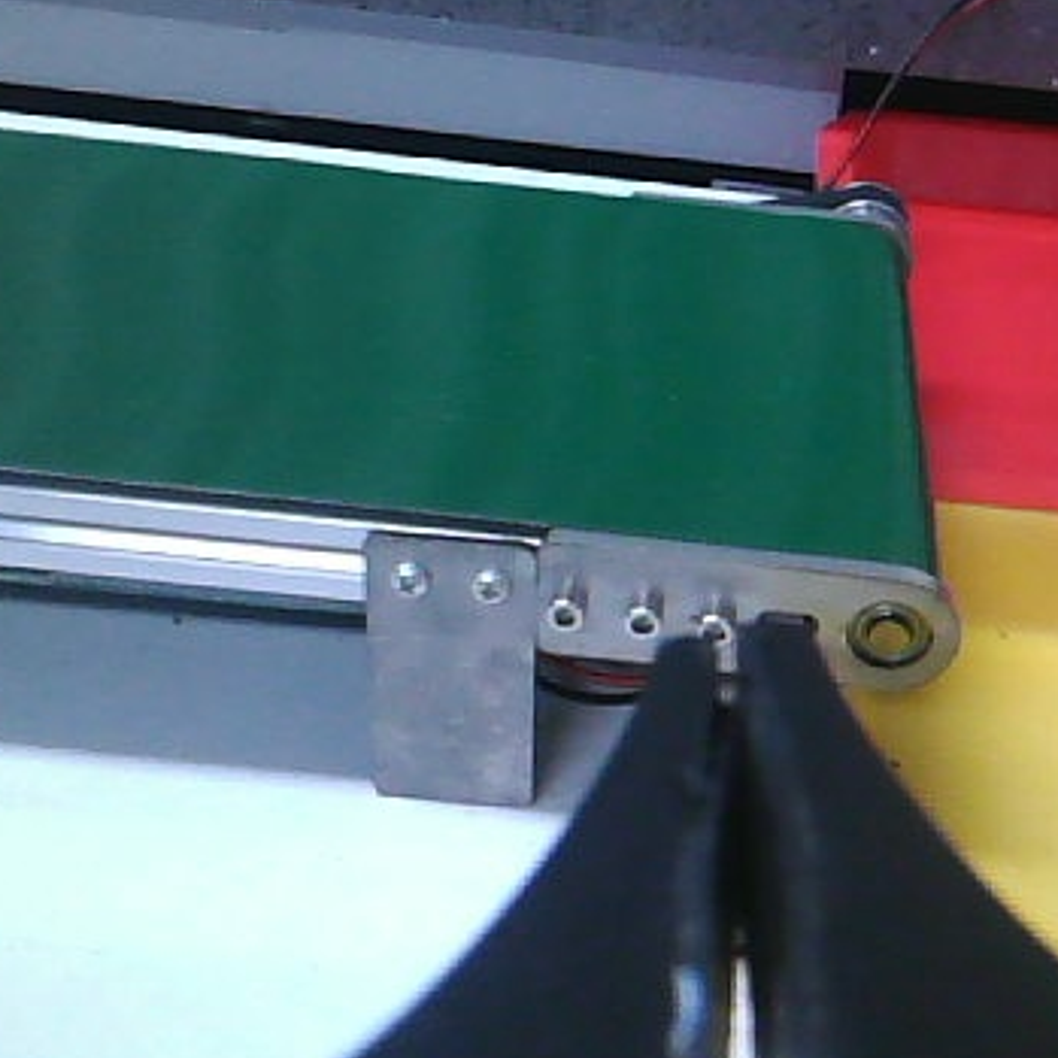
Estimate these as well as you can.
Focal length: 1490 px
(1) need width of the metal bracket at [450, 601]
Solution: 1.3 in
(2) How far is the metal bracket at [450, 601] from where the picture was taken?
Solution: 11.5 in
